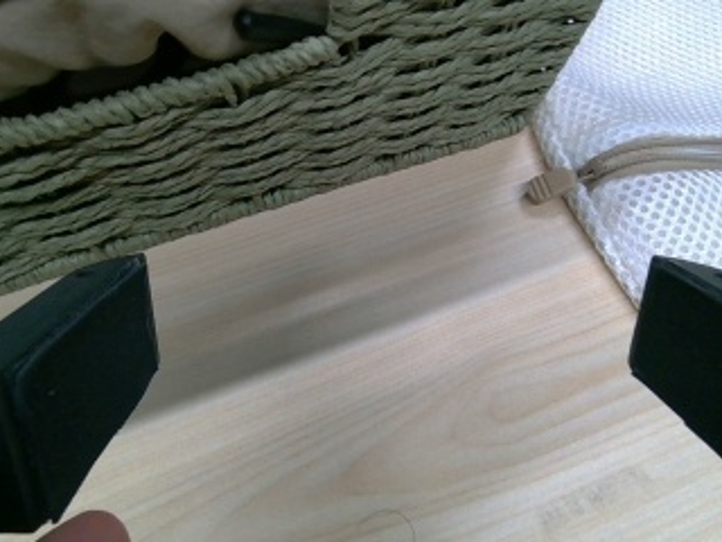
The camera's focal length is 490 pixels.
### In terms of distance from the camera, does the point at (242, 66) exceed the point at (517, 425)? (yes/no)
No.

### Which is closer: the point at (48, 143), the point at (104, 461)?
point at (48, 143)

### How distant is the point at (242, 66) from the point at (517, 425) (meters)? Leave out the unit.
0.133

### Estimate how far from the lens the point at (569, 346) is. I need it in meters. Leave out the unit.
0.169

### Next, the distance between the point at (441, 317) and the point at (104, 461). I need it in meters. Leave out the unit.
0.117

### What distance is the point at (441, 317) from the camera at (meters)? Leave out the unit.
0.171

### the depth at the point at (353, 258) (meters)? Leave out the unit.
0.178

